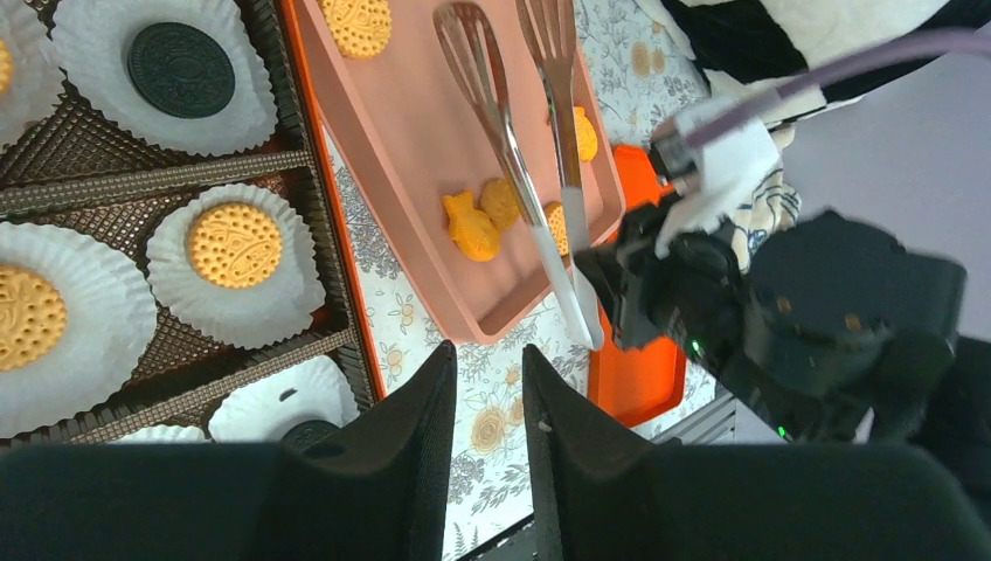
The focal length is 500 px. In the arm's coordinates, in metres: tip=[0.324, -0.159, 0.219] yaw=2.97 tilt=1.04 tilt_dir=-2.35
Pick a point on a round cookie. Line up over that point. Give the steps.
Round cookie: pixel (235, 236)
Where the gripper would land: (252, 296)
Gap right in the picture ≈ -0.011 m
Gap up in the picture ≈ 0.035 m
Picture right, in the arm's axes = (cos(yaw), sin(yaw)) = (cos(2.97), sin(2.97)) = (-0.985, 0.171)
Picture up, in the arm's axes = (-sin(yaw), cos(yaw)) = (-0.171, -0.985)
Move = gap right × picture right + gap up × picture up = -0.011 × (-0.985, 0.171) + 0.035 × (-0.171, -0.985) = (0.005, -0.036) m
Target = tip + move = (0.324, -0.159) + (0.005, -0.036) = (0.329, -0.195) m
Length of the move = √(0.005² + (-0.036)²) = 0.036 m
Already lined up (within 0.02 m)? 0.036 ≥ 0.02, so no
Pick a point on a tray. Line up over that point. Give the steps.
Tray: pixel (401, 122)
Where the gripper would land: (252, 296)
Gap right in the picture ≈ 0.096 m
Gap up in the picture ≈ 0.114 m
Picture right, in the arm's axes = (cos(yaw), sin(yaw)) = (cos(2.97), sin(2.97)) = (-0.985, 0.171)
Picture up, in the arm's axes = (-sin(yaw), cos(yaw)) = (-0.171, -0.985)
Move = gap right × picture right + gap up × picture up = 0.096 × (-0.985, 0.171) + 0.114 × (-0.171, -0.985) = (-0.114, -0.096) m
Target = tip + move = (0.324, -0.159) + (-0.114, -0.096) = (0.210, -0.255) m
Length of the move = √((-0.114)² + (-0.096)²) = 0.149 m
Already lined up (within 0.02 m)? 0.149 ≥ 0.02, so no
